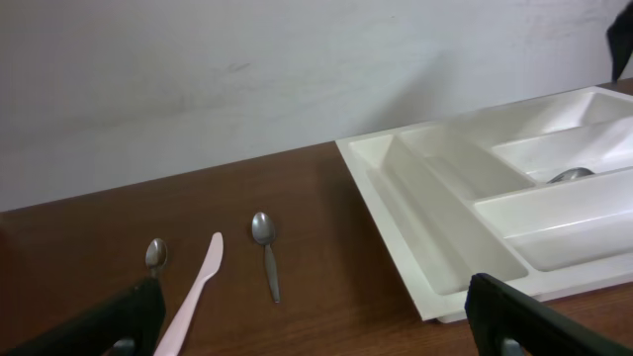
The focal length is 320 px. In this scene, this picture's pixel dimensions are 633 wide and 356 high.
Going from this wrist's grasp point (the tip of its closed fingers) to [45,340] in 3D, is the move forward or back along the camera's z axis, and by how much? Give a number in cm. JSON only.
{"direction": "back", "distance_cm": 3.6}

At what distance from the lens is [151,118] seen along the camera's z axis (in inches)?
22.50

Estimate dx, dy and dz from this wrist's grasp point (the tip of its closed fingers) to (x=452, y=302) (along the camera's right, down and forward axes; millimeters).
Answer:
(98, 55, 134)

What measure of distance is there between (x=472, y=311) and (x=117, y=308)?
0.094 meters

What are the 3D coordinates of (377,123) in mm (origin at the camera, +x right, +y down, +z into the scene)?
(119, -110, 638)

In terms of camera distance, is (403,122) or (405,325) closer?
(405,325)

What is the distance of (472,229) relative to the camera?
30.9 centimetres

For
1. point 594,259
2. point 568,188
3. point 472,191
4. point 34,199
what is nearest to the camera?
point 594,259

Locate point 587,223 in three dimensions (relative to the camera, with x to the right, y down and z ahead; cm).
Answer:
(28.3, 4.7, 33.3)

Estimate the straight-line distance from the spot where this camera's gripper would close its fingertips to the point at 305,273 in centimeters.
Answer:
25.1

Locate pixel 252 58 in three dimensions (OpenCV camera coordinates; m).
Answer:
(-0.112, -0.207, 0.553)

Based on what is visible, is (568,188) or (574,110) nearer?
(568,188)

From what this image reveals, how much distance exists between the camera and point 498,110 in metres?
0.509

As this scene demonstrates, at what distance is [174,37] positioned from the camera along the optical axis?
52.1cm

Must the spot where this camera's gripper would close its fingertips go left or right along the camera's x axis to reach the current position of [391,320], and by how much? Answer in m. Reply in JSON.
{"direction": "right", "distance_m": 0.064}

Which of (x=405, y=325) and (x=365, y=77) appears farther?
(x=365, y=77)

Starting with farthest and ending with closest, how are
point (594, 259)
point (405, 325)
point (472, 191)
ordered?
point (472, 191), point (594, 259), point (405, 325)

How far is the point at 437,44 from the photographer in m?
0.587

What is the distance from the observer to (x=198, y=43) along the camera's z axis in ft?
1.738

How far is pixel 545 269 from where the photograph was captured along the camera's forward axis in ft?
0.966

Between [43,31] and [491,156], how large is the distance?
681 millimetres

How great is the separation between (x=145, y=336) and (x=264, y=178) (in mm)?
459

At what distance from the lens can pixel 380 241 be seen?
36.1 centimetres

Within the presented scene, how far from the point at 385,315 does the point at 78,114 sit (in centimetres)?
59.5

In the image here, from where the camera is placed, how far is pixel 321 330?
276mm

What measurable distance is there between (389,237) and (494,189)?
17.8cm

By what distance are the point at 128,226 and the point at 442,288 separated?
17.22 inches
